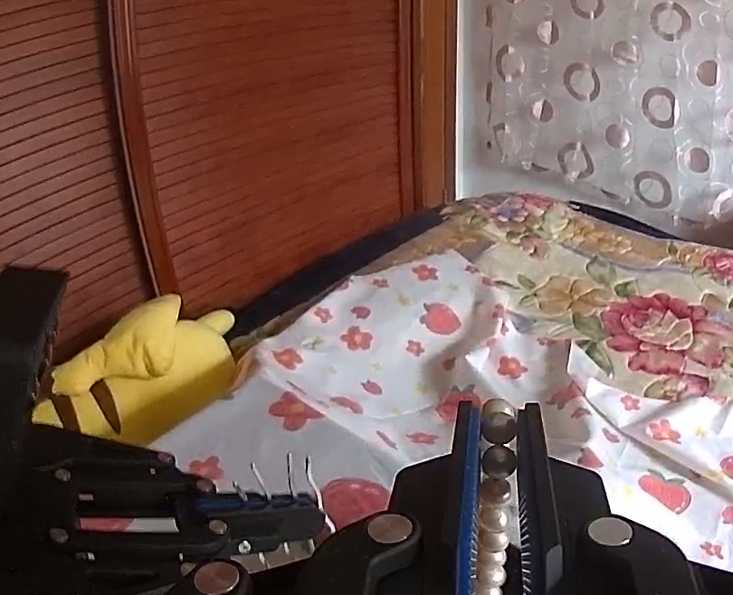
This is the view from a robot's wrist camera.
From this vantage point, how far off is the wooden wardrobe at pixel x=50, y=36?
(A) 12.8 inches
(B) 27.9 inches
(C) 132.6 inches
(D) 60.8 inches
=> (B)
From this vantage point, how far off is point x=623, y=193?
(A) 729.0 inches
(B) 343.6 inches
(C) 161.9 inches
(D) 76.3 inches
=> (D)
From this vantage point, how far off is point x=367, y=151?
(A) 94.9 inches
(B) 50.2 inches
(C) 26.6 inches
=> (B)
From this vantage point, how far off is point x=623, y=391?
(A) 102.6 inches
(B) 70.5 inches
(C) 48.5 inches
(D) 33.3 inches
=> (D)
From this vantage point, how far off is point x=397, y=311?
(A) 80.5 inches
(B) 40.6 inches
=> (B)
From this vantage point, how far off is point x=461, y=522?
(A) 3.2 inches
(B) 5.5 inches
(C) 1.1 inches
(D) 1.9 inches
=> (A)
